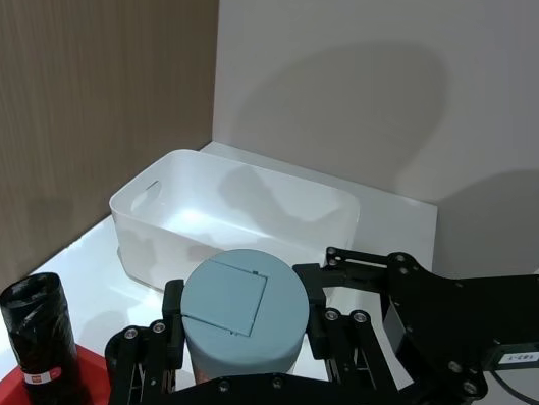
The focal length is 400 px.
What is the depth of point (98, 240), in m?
0.620
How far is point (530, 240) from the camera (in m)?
0.706
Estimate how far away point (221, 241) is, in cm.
63.3
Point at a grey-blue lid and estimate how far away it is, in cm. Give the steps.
Position in the image: (243, 298)
Edges: (184, 316), (308, 307)
Span in pixels = sqrt((308 - 184)^2 + (316 - 307)^2) = 124 px
True span ≈ 5.0 cm
Distance = focal length * true span / span in pixels = 400 * 5.0 / 124 = 16.1 cm
